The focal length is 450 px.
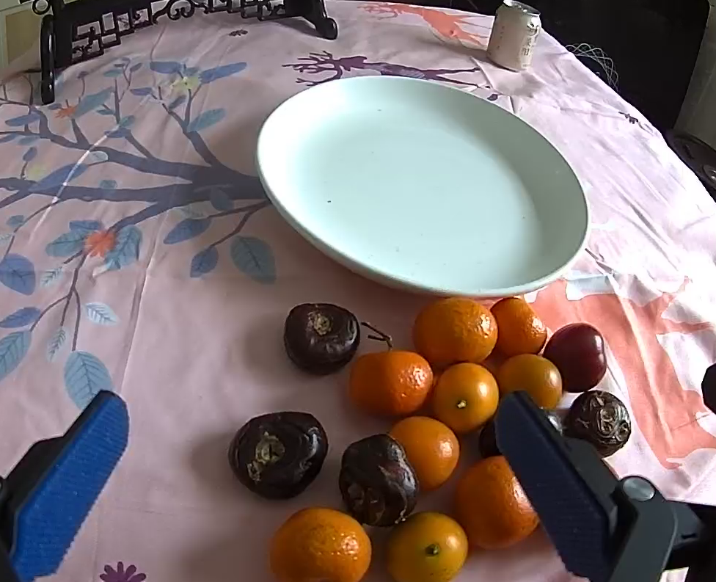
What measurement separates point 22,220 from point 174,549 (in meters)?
0.271

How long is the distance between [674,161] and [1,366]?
671 millimetres

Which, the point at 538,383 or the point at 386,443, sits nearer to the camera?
the point at 386,443

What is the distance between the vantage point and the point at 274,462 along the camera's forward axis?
0.189 metres

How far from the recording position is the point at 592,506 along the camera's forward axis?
0.224 feet

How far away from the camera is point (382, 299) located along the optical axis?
10.76 inches

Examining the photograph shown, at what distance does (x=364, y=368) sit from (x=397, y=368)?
0.62 inches

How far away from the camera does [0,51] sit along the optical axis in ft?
3.019

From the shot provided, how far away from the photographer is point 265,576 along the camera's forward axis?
0.168m

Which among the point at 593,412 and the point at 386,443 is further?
the point at 593,412

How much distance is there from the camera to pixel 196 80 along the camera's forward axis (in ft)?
1.368

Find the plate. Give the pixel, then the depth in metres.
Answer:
[444, 196], 0.334 metres

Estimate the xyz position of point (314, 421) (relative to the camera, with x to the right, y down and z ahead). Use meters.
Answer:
(-0.020, 0.061, 0.205)

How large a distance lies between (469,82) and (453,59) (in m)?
0.076

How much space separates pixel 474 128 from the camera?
1.276ft

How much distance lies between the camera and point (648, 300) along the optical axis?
0.968ft

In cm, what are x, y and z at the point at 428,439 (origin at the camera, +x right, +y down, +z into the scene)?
(3.3, 6.7, 19.3)

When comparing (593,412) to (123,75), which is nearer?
(593,412)
